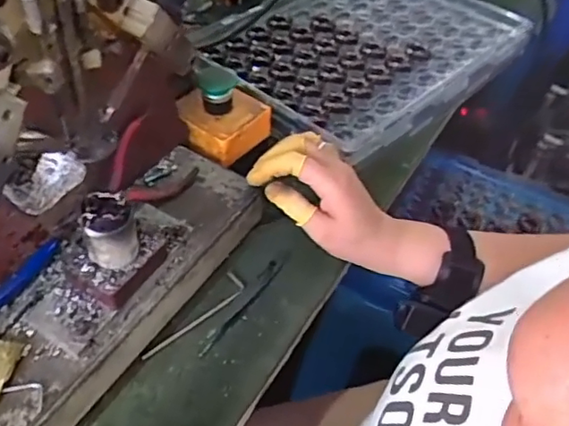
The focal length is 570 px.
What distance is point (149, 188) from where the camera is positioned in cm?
48.3

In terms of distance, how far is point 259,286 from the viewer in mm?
488

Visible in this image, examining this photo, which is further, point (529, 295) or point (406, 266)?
point (406, 266)

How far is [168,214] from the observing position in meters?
0.459

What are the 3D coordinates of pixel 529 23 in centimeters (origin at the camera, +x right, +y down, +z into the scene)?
(30.3, -23.6, 72.7)

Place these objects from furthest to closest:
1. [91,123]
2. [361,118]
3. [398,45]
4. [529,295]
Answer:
[398,45] → [361,118] → [529,295] → [91,123]

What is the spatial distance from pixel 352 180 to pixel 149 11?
0.243 meters

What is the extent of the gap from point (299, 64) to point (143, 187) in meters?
0.269

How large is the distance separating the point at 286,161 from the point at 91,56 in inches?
8.29

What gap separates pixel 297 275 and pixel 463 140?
31.24 inches

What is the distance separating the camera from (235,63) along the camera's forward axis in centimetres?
65.1

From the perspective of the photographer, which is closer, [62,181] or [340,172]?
[62,181]

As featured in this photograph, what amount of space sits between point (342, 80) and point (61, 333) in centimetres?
41.1

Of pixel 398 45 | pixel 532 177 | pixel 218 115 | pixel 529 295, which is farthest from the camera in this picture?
pixel 532 177

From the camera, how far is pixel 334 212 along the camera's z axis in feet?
1.561

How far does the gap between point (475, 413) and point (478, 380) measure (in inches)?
0.72

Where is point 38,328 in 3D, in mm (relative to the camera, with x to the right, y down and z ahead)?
(-169, 80, 386)

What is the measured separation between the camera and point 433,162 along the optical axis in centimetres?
91.5

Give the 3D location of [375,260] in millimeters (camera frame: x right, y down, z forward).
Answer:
(76, 40, 496)

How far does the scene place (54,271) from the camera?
0.423 meters

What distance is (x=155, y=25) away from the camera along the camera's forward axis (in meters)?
0.305

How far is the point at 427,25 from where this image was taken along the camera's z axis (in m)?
0.747

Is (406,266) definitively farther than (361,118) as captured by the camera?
No
